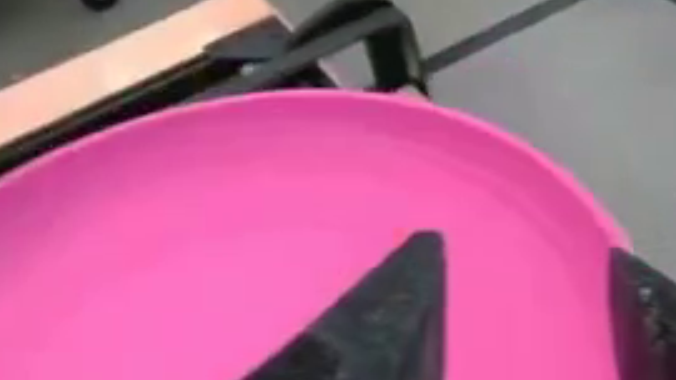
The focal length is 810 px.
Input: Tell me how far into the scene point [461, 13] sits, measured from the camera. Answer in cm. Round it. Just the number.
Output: 204
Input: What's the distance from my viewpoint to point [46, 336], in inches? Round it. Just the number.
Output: 9
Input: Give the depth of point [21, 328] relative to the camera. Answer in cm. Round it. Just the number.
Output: 22
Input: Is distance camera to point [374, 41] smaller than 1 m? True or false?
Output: True
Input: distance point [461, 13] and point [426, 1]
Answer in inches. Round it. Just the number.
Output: 5
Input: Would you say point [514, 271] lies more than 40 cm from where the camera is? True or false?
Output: False
